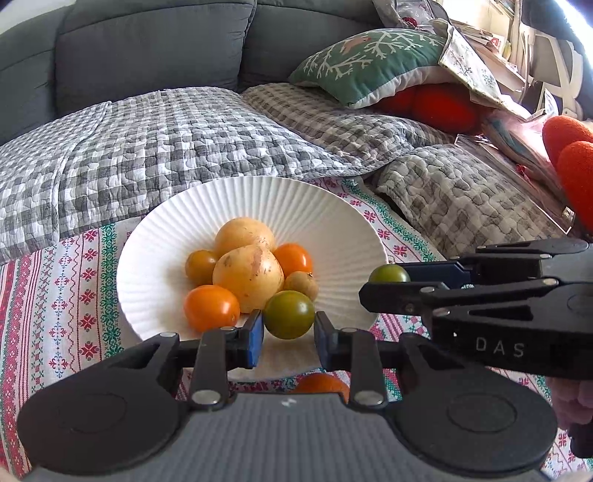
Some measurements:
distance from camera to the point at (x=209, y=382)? approximately 65 mm
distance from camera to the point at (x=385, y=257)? approximately 207 mm
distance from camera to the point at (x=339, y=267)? approximately 223 mm
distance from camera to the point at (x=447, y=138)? approximately 442 mm
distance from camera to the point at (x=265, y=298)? approximately 179 mm
